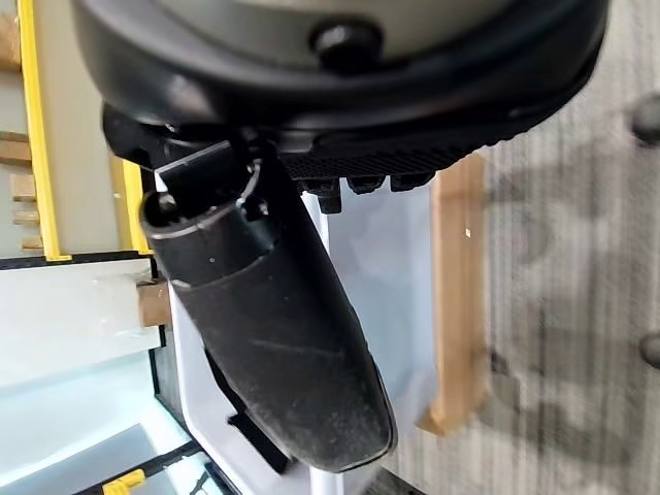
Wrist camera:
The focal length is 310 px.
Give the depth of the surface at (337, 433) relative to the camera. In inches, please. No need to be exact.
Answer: Roughly 3 inches.
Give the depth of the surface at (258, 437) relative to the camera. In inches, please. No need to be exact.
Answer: Roughly 17 inches.
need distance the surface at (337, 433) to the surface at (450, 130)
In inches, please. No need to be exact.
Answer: Roughly 3 inches.
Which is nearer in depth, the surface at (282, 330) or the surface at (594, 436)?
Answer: The surface at (282, 330).
